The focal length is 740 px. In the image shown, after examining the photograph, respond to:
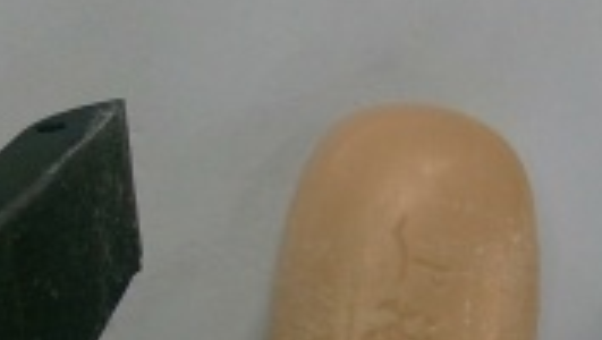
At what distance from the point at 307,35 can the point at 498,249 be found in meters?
0.08

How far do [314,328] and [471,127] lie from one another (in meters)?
0.06

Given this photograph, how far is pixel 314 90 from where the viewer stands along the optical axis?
0.19 meters

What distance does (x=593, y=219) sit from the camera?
183 mm

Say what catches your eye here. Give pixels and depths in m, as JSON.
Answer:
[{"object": "peach-coloured oval soap bar", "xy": [406, 317], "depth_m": 0.148}]

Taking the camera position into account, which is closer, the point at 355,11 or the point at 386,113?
the point at 386,113

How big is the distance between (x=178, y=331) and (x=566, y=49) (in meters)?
0.12

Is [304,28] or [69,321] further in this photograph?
[304,28]

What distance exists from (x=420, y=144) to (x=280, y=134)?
44mm

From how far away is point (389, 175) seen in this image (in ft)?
0.52

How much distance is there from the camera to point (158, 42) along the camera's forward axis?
0.647 ft

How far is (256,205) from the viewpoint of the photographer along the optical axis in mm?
185

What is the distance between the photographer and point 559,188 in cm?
18.6

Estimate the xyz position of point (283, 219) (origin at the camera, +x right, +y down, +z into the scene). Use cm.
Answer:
(-0.4, 1.2, 18.4)

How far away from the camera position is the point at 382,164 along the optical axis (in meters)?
0.16

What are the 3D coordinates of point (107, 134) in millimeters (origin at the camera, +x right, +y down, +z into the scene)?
(-25, -5, 97)

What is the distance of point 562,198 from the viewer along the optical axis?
18.5 cm

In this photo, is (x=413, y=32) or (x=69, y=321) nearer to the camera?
(x=69, y=321)
